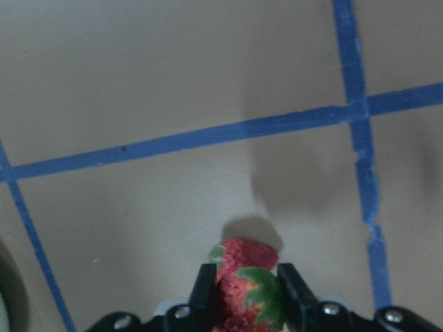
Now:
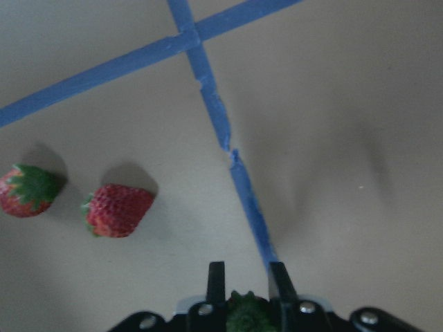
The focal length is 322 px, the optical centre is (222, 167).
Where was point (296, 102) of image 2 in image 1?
out of view
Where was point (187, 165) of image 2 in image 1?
[321, 231]
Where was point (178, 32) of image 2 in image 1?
[346, 103]
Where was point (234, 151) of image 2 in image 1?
[377, 228]
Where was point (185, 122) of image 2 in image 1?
[331, 191]
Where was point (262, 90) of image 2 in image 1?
[425, 174]
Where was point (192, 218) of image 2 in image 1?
[313, 283]
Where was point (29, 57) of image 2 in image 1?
[179, 101]
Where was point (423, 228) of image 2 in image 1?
out of view
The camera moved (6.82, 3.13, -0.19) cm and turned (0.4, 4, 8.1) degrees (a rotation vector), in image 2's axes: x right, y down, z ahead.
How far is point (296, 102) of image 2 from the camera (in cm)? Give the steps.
Match in image 1: out of view, so can't triangulate
Estimated depth: about 16.7 cm
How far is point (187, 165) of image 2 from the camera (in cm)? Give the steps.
Match in image 1: (321, 231)
Lens distortion: small
Without the rotation = (321, 231) rotated by (-0.4, -4, -8.1) degrees = (305, 219)
Disparity in x = 305 - 187 = 118 px
Pixels from centre = 305 - 222 = 83 px
Depth = (focal length * move right - pixels from centre * move ahead) / disparity = (322 * 6.82 - 83 * (-0.19)) / 118 = (2196.04 - (-15.77)) / 118 = 2211.81 / 118 = 18.7 cm
